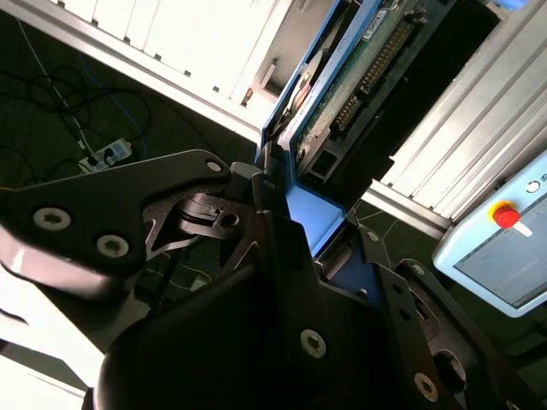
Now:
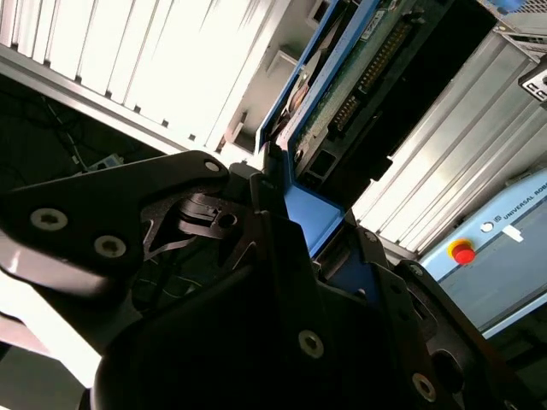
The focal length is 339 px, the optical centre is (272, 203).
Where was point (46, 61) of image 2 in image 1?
[60, 2]
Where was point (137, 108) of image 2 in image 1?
[157, 56]
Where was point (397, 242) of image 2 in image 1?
[431, 208]
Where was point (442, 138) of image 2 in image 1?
[485, 89]
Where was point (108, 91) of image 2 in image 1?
[126, 37]
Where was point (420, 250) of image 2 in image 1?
[455, 217]
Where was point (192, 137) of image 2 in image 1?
[216, 89]
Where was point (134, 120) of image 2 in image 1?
[154, 69]
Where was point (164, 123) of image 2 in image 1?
[186, 73]
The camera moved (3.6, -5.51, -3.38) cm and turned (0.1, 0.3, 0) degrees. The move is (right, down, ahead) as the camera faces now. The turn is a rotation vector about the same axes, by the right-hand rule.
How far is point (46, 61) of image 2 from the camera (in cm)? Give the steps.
In image 1: (60, 2)
Lens distortion: small
With the camera's turn undone = (60, 2) rotated by (-0.1, -0.3, 0) degrees = (58, 2)
Shift in y = 2 - 61 = -59 px
Pixels from centre = 2 - 203 = -201 px
Depth = (focal length · move down - pixels from centre · move ahead) / shift = (339 · (-5.51) - (-201) · (-3.38)) / (-59) = (-1867.89 - 679.38) / (-59) = -2547.27 / (-59) = 43.2 cm
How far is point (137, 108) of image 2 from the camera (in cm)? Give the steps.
In image 1: (157, 56)
Lens distortion: small
With the camera's turn undone = (157, 56) rotated by (-0.1, -0.3, 0) degrees = (155, 56)
Shift in y = 56 - 108 = -52 px
Pixels from centre = 56 - 203 = -147 px
Depth = (focal length · move down - pixels from centre · move ahead) / shift = (339 · (-5.51) - (-147) · (-3.38)) / (-52) = (-1867.89 - 496.86) / (-52) = -2364.75 / (-52) = 45.5 cm
